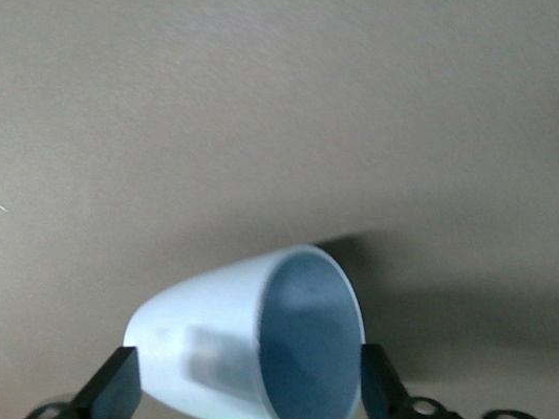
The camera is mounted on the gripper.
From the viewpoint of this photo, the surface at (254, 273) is 16.7 cm away.
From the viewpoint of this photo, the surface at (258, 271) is 16.6 cm away.
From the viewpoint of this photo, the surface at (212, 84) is 19.6 cm away.
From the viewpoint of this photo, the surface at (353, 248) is 18.9 cm away.
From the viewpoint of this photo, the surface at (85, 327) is 31.9 cm away.
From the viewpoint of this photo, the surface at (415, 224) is 17.2 cm away.
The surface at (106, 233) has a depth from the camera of 26.8 cm.
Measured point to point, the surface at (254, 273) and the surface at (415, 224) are 7.1 cm apart.
